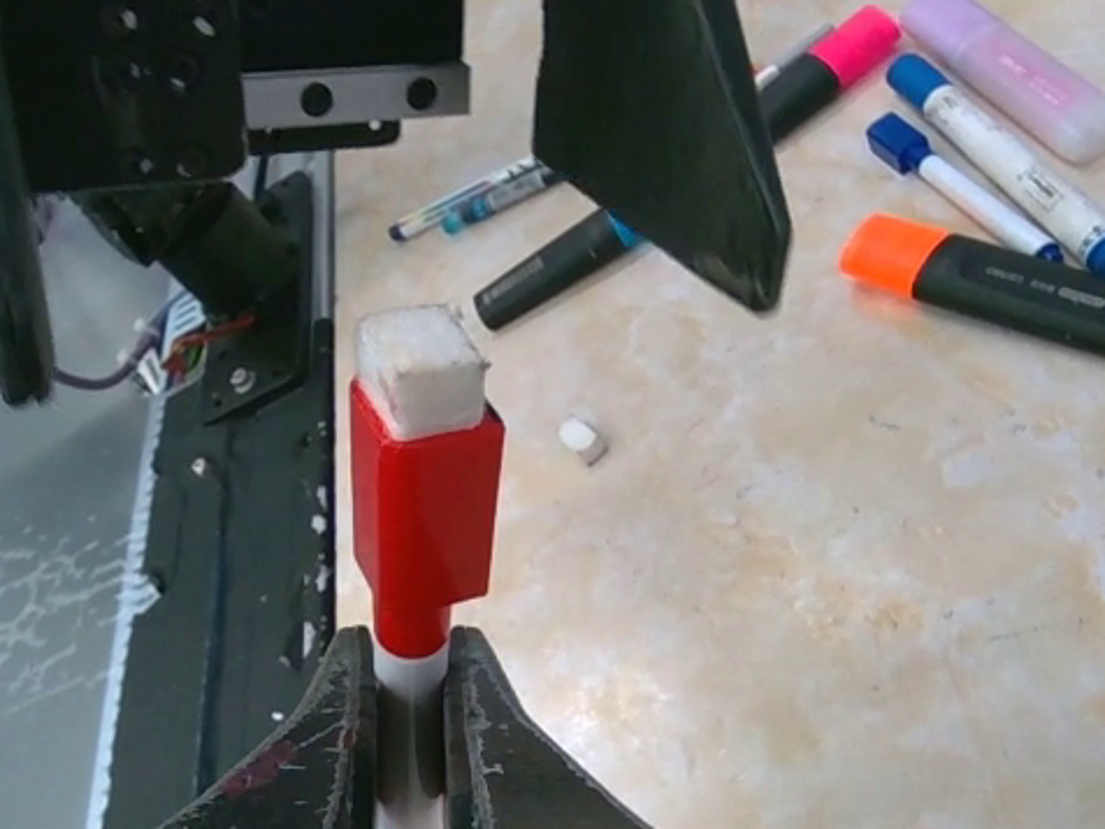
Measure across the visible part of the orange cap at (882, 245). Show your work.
Real size ≈ 2.8 cm
Opposite edges: (856, 232), (922, 265)
Size in pixels = √((922 − 856)² + (265 − 232)²) = 74 px
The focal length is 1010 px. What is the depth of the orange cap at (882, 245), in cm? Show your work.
Distance = focal length × real size / size in pixels = 1010 × 2.8 / 74 = 38.2 cm
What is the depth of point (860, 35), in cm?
42.7
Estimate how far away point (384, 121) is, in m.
0.190
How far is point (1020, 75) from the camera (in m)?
0.367
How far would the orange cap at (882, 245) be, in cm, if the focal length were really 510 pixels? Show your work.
Distance = focal length × real size / size in pixels = 510 × 2.8 / 74 = 19.3 cm
